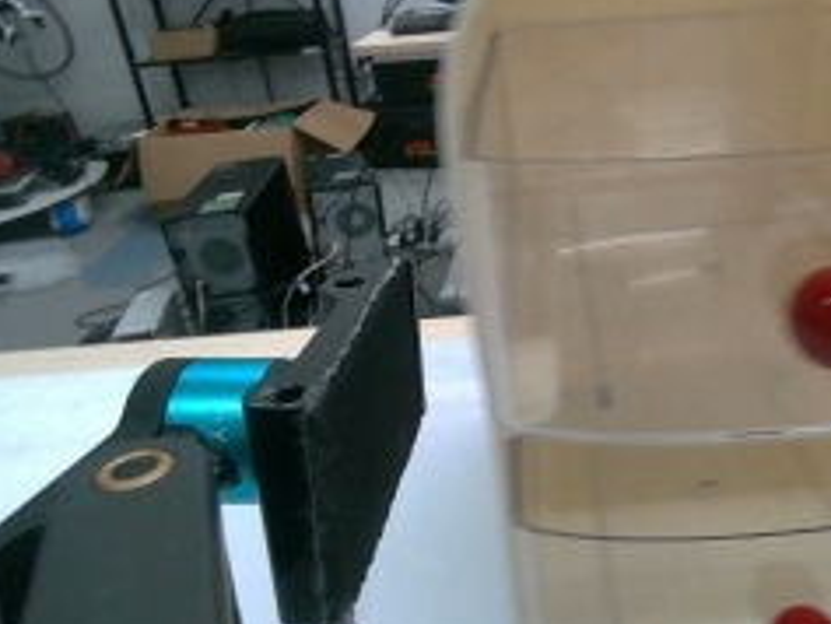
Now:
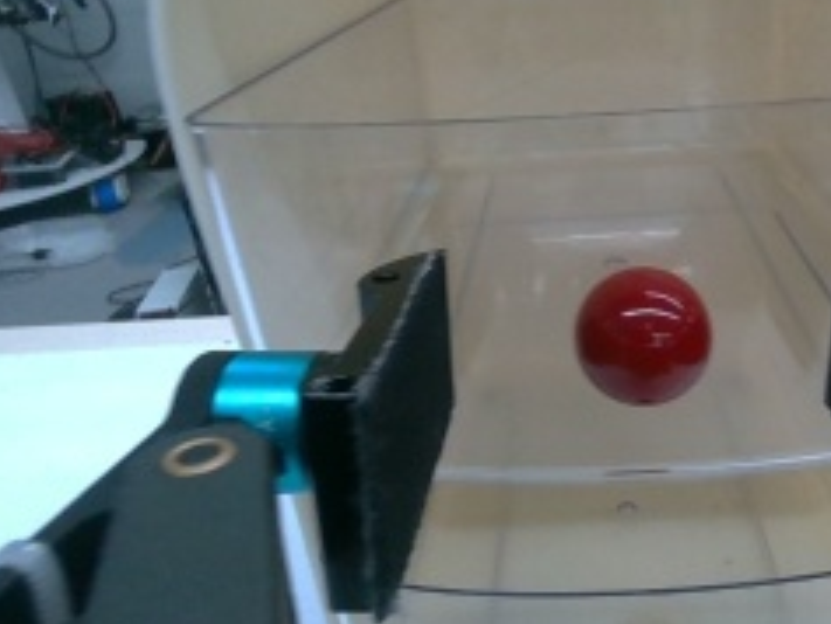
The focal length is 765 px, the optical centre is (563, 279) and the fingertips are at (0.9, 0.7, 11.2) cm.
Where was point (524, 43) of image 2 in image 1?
[596, 76]
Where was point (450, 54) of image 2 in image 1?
[532, 86]
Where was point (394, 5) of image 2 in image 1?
[497, 43]
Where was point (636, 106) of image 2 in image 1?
[696, 130]
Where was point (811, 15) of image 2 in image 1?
out of view
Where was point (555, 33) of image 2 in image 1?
[626, 66]
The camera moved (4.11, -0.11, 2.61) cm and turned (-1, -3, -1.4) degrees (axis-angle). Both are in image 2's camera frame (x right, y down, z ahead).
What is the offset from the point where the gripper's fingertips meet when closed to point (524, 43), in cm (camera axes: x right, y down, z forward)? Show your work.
Match in image 1: (596, 76)
Lens distortion: small
With the camera's turn undone = (596, 76) rotated by (1, 3, 1.4) degrees = (642, 62)
Disparity in x = 642 - 524 = 118 px
Pixels from centre = 642 - 563 = 79 px
Depth = (focal length * move right - pixels from centre * move ahead) / disparity = (765 * 4.11 - 79 * 2.61) / 118 = (3144.15 - 206.19) / 118 = 2937.96 / 118 = 24.9 cm
Right of the camera = (x - centre x) * depth / focal length = (524 - 563) * 24.9 / 765 = -1.3 cm
Down from the camera = (y - centre y) * depth / focal length = (43 - 279) * 24.9 / 765 = -7.7 cm
Offset = (right, down, depth) - fingertips = (-1.3, -7.7, 24.9) - (0.9, 0.7, 11.2) = (-2.2, -8.4, 13.7) cm
Would the fingertips close on that exact spot? no
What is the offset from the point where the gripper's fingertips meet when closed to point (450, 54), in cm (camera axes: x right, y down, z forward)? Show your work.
Match in image 1: (532, 86)
Lens distortion: small
With the camera's turn undone = (532, 86) rotated by (1, 3, 1.4) degrees = (577, 72)
Disparity in x = 577 - 450 = 127 px
Pixels from centre = 577 - 563 = 14 px
Depth = (focal length * move right - pixels from centre * move ahead) / disparity = (765 * 4.11 - 14 * 2.61) / 127 = (3144.15 - 36.54) / 127 = 3107.61 / 127 = 24.5 cm
Right of the camera = (x - centre x) * depth / focal length = (450 - 563) * 24.5 / 765 = -3.6 cm
Down from the camera = (y - centre y) * depth / focal length = (54 - 279) * 24.5 / 765 = -7.2 cm
Offset = (right, down, depth) - fingertips = (-3.6, -7.2, 24.5) - (0.9, 0.7, 11.2) = (-4.5, -7.9, 13.3) cm
Would the fingertips close on that exact spot? no
